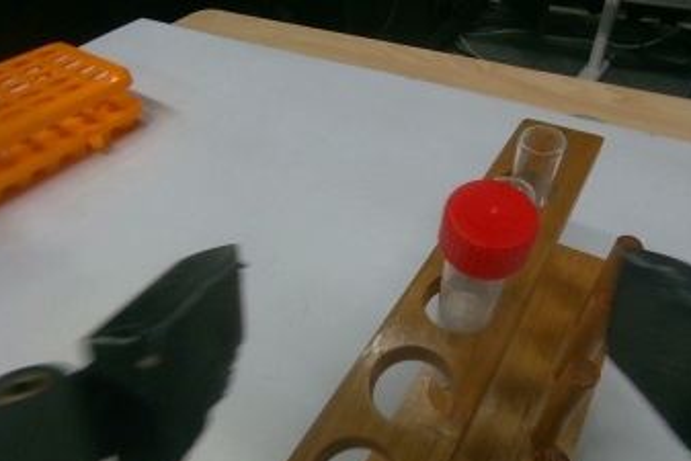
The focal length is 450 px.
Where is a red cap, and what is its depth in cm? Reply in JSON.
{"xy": [489, 230], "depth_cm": 9.3}
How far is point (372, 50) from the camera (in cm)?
49.4
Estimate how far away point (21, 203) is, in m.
0.326
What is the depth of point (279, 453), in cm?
19.2
